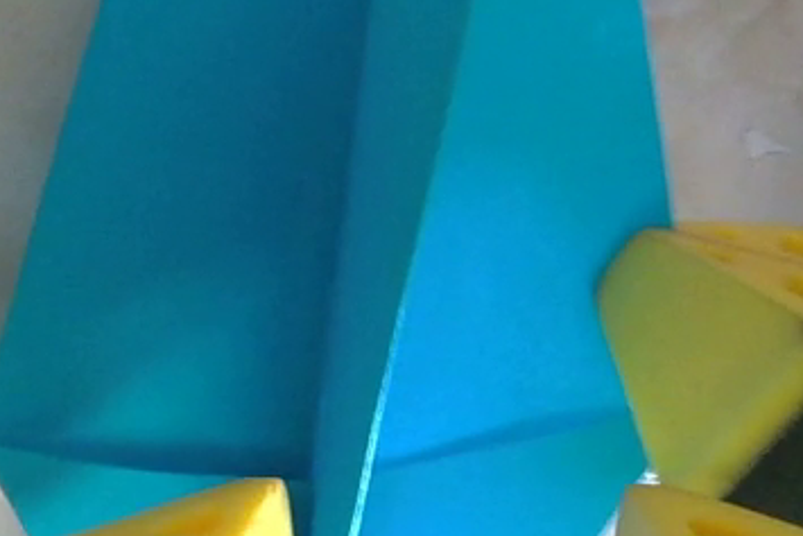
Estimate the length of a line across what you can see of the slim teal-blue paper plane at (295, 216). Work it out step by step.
Physical size ≈ 8.1 cm
Opposite edges: (60, 145), (593, 306)
Size in pixels = √((593 - 60)² + (306 - 145)²) = 557 px
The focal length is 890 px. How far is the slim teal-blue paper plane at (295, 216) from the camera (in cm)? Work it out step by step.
Depth = focal length × physical size / size in pixels = 890 × 8.1 / 557 = 12.9 cm
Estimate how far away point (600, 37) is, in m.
0.134
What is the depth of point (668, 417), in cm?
12.3
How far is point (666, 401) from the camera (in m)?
0.124
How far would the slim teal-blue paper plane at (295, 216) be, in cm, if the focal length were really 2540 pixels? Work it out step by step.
Depth = focal length × physical size / size in pixels = 2540 × 8.1 / 557 = 36.9 cm
